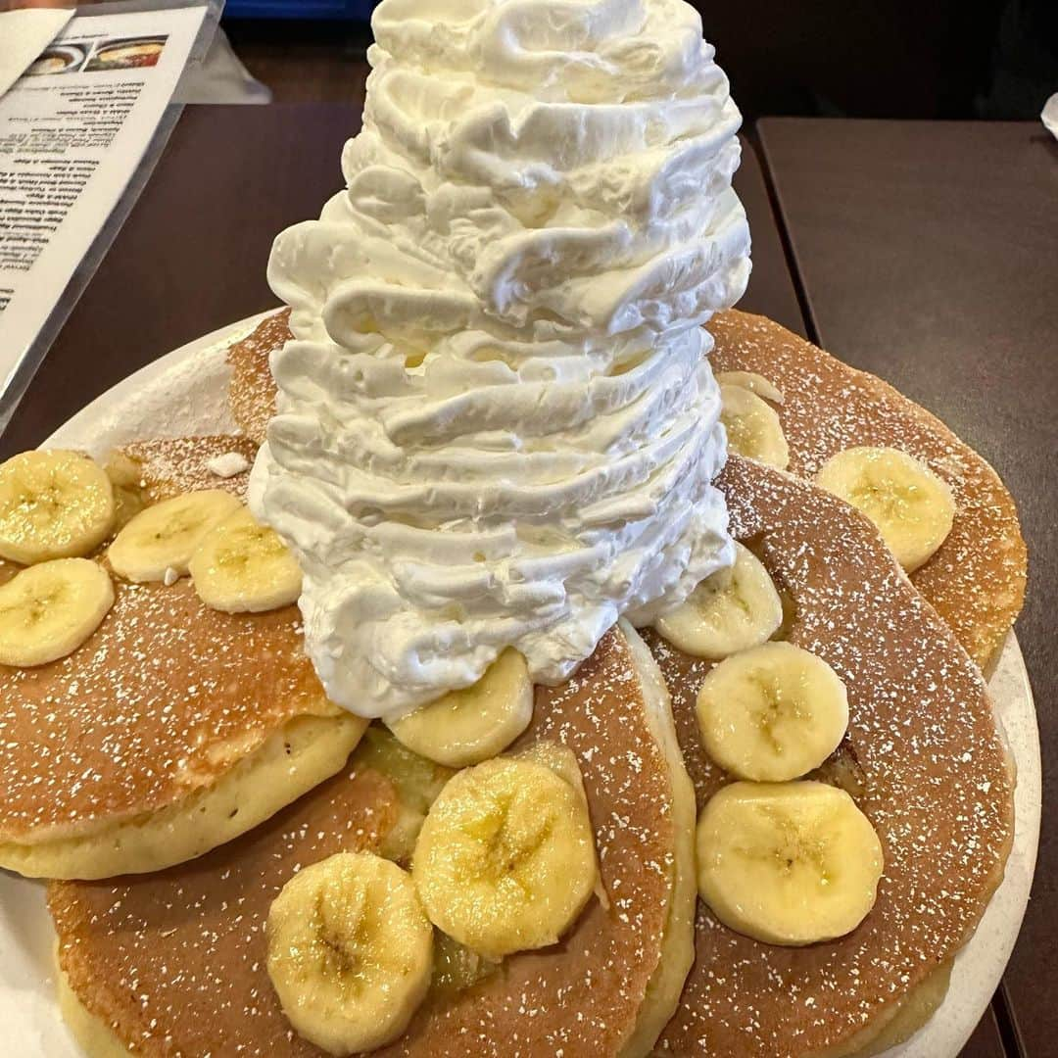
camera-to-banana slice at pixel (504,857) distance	21.2 centimeters
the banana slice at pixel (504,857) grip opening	3.0 centimeters
